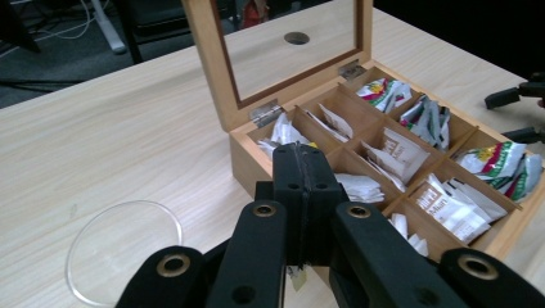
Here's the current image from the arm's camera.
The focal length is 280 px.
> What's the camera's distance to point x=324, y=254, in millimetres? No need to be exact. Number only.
85
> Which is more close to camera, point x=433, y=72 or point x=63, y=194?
point x=63, y=194
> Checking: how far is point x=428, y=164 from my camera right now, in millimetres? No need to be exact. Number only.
279
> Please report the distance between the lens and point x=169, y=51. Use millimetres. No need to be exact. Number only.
1574
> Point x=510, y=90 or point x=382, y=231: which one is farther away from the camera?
point x=510, y=90
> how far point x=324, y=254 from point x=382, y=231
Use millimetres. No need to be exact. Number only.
25
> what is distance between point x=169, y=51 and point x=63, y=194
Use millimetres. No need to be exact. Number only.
1455
